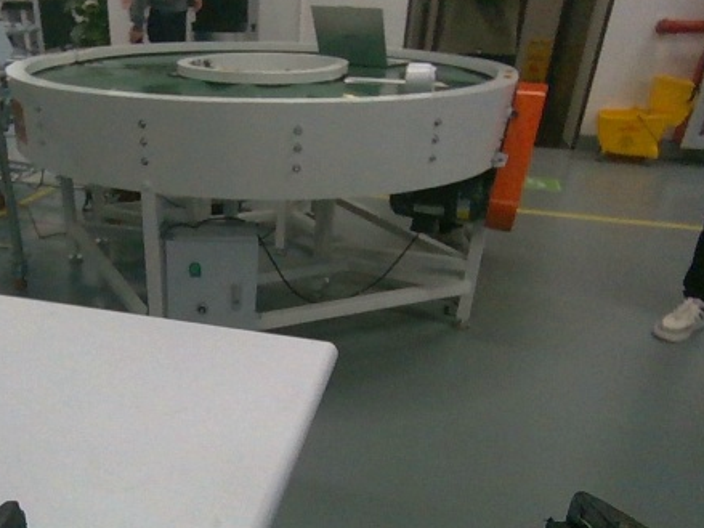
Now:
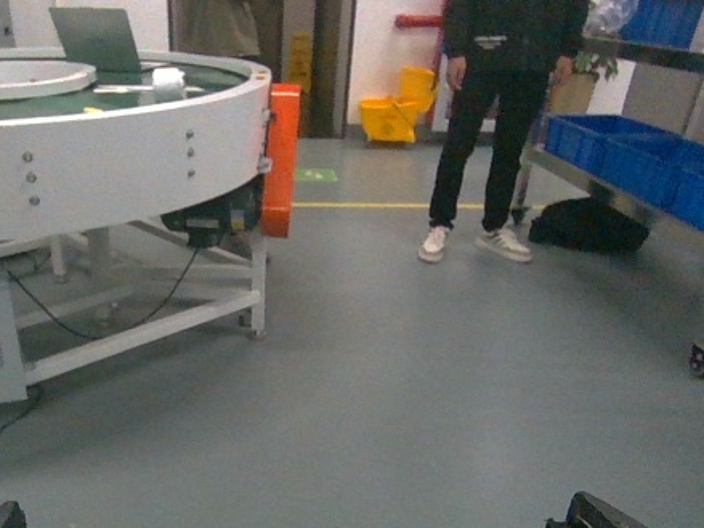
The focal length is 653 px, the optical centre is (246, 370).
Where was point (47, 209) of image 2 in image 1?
[305, 176]
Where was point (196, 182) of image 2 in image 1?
[435, 166]
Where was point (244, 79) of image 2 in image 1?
[489, 77]
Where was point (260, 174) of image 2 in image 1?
[493, 167]
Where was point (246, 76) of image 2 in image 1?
[490, 75]
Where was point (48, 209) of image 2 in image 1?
[307, 176]
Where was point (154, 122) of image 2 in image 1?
[407, 109]
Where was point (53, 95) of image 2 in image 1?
[311, 83]
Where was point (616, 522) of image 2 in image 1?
on the gripper
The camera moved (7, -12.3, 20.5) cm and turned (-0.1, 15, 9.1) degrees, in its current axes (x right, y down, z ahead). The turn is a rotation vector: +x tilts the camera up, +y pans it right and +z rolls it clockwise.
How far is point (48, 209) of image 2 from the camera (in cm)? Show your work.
Same point in image 1: (307, 176)
Lens distortion: small
Without the rotation = (307, 176) rotated by (0.1, -15, -9.1) degrees = (103, 178)
Parallax in x = 103 − 48 = 55 px
Pixels from centre = 103 − 246 = -143 px
Depth = (focal length × move right − pixels from centre × move ahead) / parallax = (653 × 7 − (-143) × 20.5) / 55 = (4571 − (-2931.5)) / 55 = 7502.5 / 55 = 136.4 cm
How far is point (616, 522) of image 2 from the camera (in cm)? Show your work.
Same point in image 1: it moves with the camera, so can't triangulate
Estimated depth ≈ 9.2 cm
